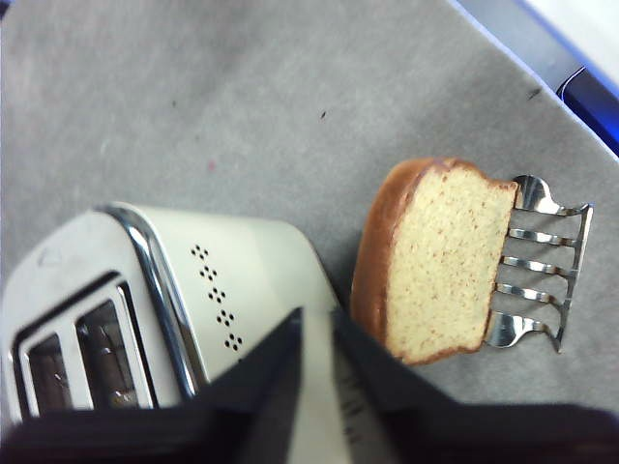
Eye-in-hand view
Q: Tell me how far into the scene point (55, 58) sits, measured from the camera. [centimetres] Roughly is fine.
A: 60 centimetres
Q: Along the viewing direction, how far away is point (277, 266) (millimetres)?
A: 301 millimetres
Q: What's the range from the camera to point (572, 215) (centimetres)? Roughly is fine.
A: 29 centimetres
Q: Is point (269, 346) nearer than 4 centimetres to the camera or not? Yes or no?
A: no
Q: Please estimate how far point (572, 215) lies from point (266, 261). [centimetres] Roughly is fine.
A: 20 centimetres
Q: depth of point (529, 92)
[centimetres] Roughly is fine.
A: 30 centimetres
